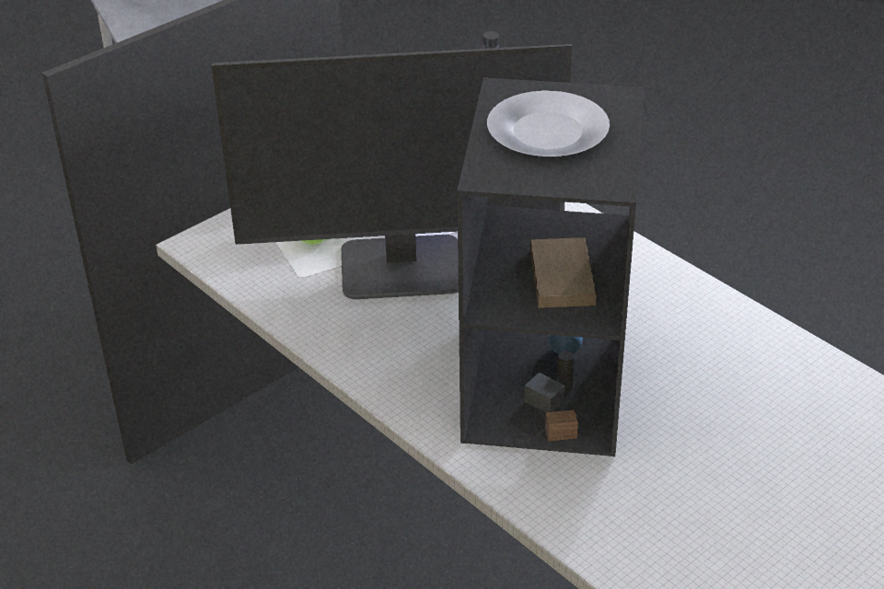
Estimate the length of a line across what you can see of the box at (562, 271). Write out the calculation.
Physical size ≈ 8.8 cm
Edges: (533, 273), (591, 271)
Size in pixels = √((591 − 533)² + (273 − 271)²) = 58 px
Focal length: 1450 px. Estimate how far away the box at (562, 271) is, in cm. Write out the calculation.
Distance = focal length × physical size ÷ size in pixels = 1450 × 8.8 ÷ 58 = 220.0 cm
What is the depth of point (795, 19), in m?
5.017
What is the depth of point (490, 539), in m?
3.205
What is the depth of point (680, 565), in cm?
210.6
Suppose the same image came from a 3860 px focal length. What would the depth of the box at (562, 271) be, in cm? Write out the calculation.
Distance = focal length × physical size ÷ size in pixels = 3860 × 8.8 ÷ 58 = 585.7 cm
